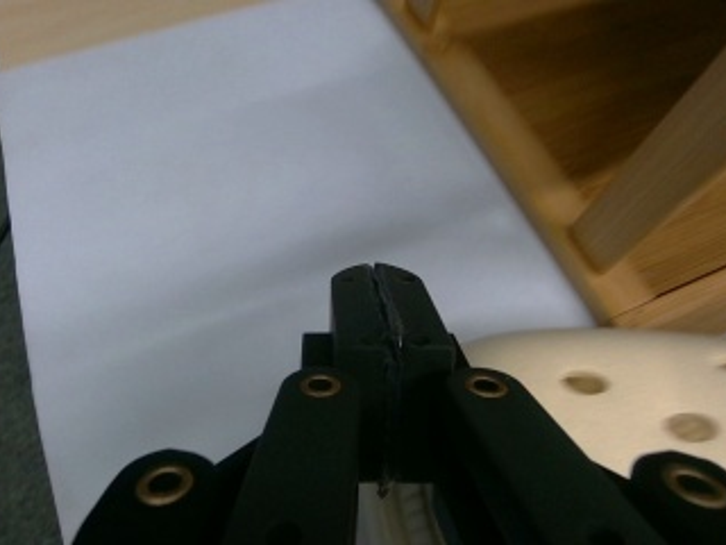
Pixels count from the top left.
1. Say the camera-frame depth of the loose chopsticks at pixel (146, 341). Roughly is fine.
Not in frame
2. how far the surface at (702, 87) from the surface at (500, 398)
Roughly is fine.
Around 11 centimetres
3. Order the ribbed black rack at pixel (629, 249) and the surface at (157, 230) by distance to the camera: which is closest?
Not in frame
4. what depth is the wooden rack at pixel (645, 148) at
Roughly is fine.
Around 15 centimetres
